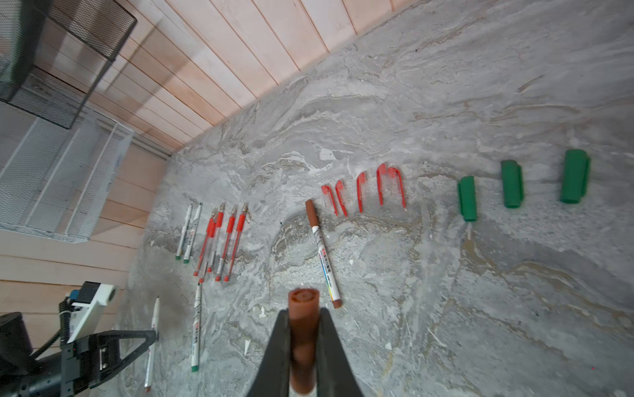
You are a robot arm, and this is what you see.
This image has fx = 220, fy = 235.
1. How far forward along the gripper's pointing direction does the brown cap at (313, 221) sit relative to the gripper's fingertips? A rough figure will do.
20cm
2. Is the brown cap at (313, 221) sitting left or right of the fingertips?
right
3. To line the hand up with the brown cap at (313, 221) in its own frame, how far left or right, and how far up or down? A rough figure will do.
right by 2cm; down by 8cm
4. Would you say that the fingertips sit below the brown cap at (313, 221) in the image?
yes
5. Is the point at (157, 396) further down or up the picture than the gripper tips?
down
